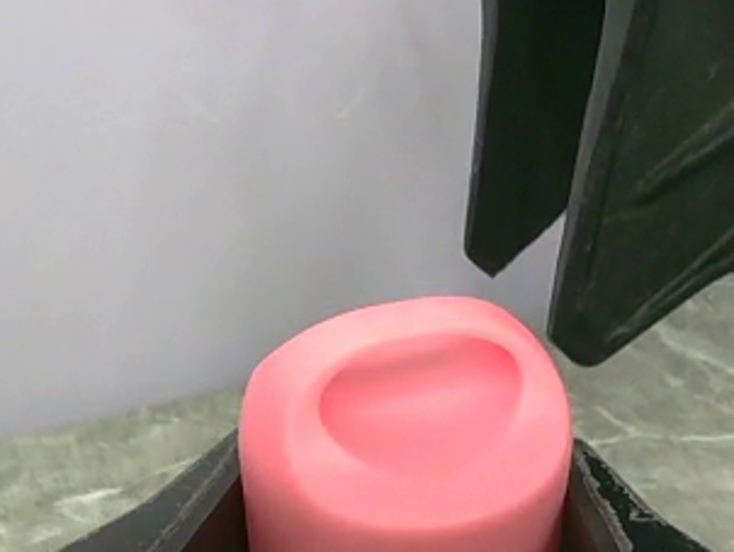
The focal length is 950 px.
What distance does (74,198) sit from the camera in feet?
1.603

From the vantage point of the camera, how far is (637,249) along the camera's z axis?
0.183 meters

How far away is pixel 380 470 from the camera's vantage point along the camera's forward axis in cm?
10.7

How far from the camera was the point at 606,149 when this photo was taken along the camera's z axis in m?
0.176

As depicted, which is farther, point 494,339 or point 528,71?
point 528,71

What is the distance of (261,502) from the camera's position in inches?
4.37

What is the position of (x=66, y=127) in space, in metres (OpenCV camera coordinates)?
(-0.141, -0.069, 0.470)

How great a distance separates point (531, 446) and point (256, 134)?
1.296 ft

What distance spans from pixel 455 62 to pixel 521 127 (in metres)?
0.242

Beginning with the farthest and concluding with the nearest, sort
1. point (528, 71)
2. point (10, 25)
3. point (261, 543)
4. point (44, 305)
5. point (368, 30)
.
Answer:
point (44, 305) → point (368, 30) → point (10, 25) → point (528, 71) → point (261, 543)

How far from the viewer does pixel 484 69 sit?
0.256 m

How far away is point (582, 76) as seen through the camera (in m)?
0.259

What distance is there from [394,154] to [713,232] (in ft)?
1.094

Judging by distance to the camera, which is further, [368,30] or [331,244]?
[331,244]

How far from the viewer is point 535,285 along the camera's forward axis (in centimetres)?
56.5

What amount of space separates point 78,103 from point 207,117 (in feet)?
0.194

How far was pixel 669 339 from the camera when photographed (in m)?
0.521

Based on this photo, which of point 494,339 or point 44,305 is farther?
point 44,305

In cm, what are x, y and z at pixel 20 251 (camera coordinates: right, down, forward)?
(-17.3, -1.1, 49.8)

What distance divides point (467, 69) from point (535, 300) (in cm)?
14.9

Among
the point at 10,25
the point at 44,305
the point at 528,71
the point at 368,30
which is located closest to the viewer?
the point at 528,71

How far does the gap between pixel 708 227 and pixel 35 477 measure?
41.0 centimetres

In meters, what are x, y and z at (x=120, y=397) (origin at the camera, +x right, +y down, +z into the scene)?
(-0.138, 0.069, 0.547)
